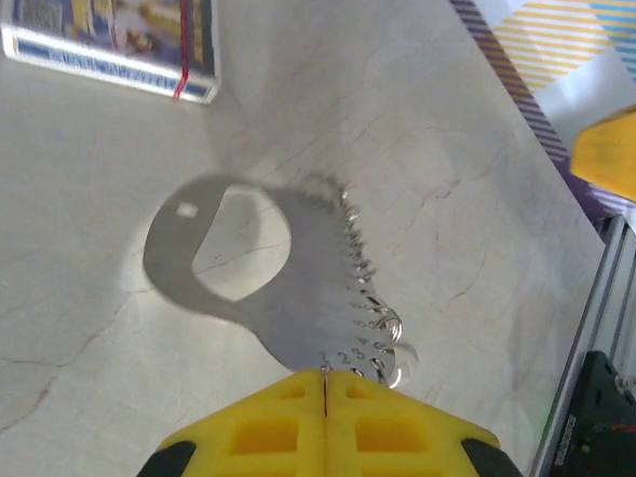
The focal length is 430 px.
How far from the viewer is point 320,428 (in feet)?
0.22

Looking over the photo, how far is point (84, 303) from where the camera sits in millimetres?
166

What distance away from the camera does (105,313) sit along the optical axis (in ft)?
0.56

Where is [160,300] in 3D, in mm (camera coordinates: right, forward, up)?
(-68, 183, -27)

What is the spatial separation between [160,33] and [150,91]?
2.7cm

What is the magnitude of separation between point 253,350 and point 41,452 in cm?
8.7

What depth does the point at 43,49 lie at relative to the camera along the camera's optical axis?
0.17m

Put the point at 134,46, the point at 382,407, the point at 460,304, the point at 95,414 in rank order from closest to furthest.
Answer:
the point at 382,407 < the point at 95,414 < the point at 134,46 < the point at 460,304

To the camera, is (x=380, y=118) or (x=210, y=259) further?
(x=380, y=118)

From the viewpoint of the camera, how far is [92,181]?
7.12 inches

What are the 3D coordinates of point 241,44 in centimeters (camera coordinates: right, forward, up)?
(-4.5, 24.9, 11.5)

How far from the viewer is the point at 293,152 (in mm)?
247

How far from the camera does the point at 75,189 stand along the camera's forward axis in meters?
0.18

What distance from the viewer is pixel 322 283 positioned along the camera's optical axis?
0.760ft

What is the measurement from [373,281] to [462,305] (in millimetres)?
79

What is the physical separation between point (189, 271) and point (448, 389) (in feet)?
0.57

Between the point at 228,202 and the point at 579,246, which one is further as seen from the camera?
the point at 579,246
